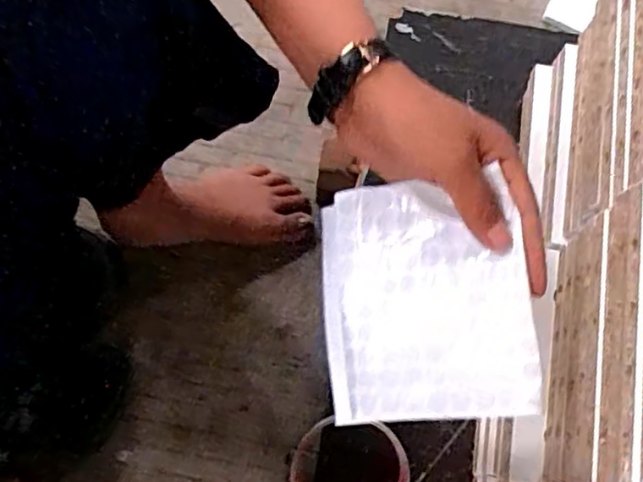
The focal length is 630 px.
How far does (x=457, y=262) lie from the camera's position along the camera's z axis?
0.32 metres

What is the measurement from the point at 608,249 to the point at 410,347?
5.09 inches

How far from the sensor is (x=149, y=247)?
0.63m

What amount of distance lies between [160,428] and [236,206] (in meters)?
0.23

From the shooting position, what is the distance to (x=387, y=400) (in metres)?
0.32

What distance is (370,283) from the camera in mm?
334

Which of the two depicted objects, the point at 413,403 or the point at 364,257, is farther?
the point at 364,257

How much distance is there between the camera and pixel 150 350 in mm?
624

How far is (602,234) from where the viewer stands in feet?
1.16

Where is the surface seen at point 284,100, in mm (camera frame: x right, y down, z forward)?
(-40, -153, 684)

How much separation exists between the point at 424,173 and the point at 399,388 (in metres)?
0.11

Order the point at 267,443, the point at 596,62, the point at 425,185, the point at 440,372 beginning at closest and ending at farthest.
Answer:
the point at 440,372
the point at 425,185
the point at 596,62
the point at 267,443

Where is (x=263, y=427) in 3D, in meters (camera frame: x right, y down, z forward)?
(-0.057, 0.185, 0.625)

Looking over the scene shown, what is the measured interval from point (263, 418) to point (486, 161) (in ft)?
1.37

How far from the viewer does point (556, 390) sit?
40.2cm

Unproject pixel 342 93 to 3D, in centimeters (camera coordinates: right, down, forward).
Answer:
(1.0, -7.0, 29.8)

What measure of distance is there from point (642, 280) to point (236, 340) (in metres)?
0.42

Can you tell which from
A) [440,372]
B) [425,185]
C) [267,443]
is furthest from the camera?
[267,443]

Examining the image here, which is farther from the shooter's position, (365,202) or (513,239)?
(365,202)

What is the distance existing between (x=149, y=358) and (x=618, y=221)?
0.46 metres

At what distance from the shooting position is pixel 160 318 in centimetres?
62.8

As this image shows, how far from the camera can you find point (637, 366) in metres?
0.29
